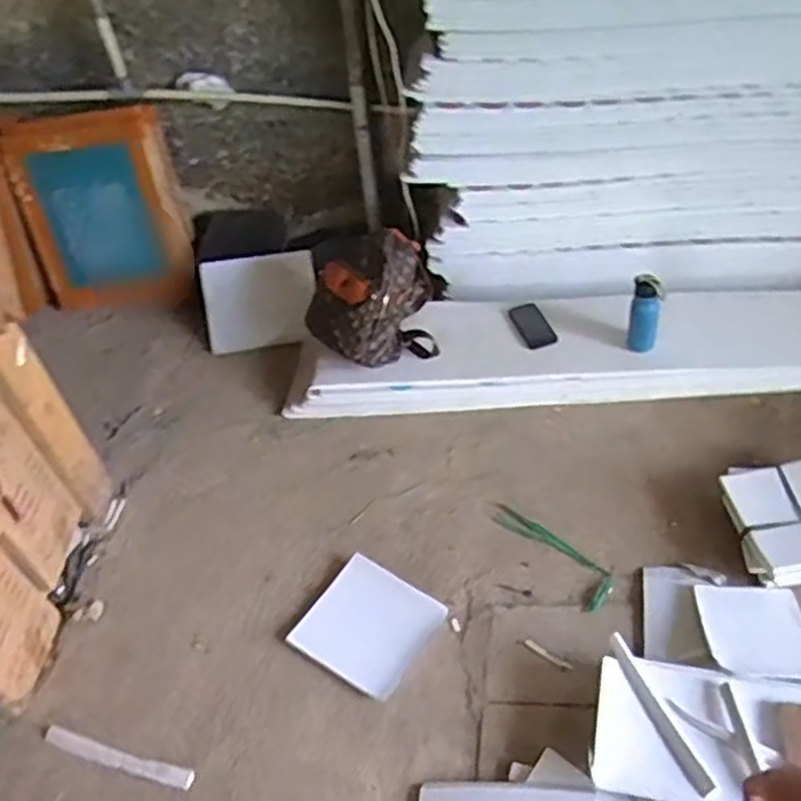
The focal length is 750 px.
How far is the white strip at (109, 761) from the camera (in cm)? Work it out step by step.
Endpoints: (44, 734), (193, 782)
True size ≈ 26.8 cm
Apparent size = √((193 − 44)² + (782 − 734)²) = 157 px
Depth = focal length × true size / apparent size = 750 × 26.8 / 157 = 128.0 cm
